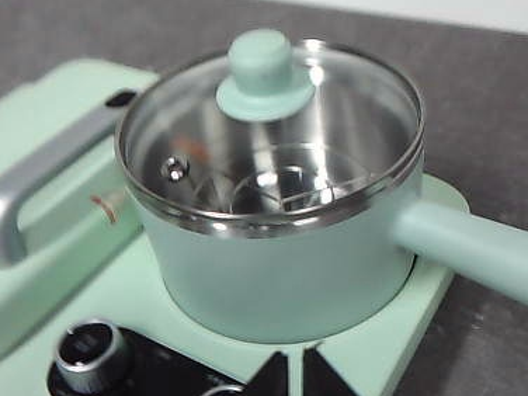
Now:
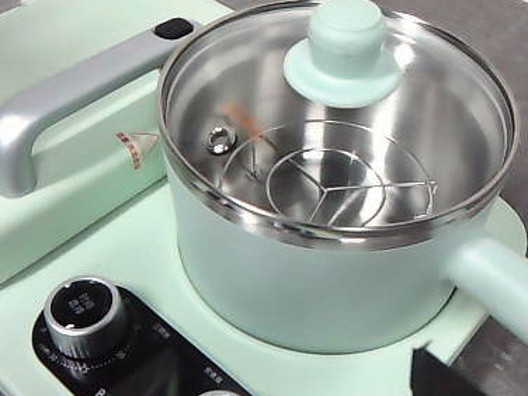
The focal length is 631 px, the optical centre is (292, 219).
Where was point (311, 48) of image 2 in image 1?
[235, 79]
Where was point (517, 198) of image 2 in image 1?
[460, 181]
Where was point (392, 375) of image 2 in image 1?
[374, 344]
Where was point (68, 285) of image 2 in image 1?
[71, 332]
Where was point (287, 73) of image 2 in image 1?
[222, 105]
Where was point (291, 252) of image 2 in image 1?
[258, 245]
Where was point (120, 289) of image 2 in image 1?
[118, 328]
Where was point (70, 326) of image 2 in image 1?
[79, 363]
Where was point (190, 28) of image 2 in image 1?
[134, 93]
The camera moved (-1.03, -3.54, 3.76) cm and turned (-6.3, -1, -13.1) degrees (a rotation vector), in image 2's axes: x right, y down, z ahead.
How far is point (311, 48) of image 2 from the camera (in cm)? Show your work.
Same point in image 1: (235, 79)
Lens distortion: small
Without the rotation = (235, 79) rotated by (6.3, 1, 13.1) degrees = (287, -4)
Shift in y = -4 − 48 = -52 px
Pixels from centre = -4 − 219 = -223 px
Depth = (focal length × move down − pixels from centre × move ahead) ÷ shift = (631 × (-3.54) − (-223) × 3.76) ÷ (-52) = (-2233.74 − (-838.48)) ÷ (-52) = -1395.26 ÷ (-52) = 26.8 cm
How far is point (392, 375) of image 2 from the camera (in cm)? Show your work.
Same point in image 1: (374, 344)
Lens distortion: small
Without the rotation = (374, 344) rotated by (6.3, 1, 13.1) degrees = (361, 290)
Shift in y = 290 − 375 = -85 px
Pixels from centre = 290 − 219 = 71 px
Depth = (focal length × move down − pixels from centre × move ahead) ÷ shift = (631 × (-3.54) − 71 × 3.76) ÷ (-85) = (-2233.74 − 266.96) ÷ (-85) = -2500.7 ÷ (-85) = 29.4 cm
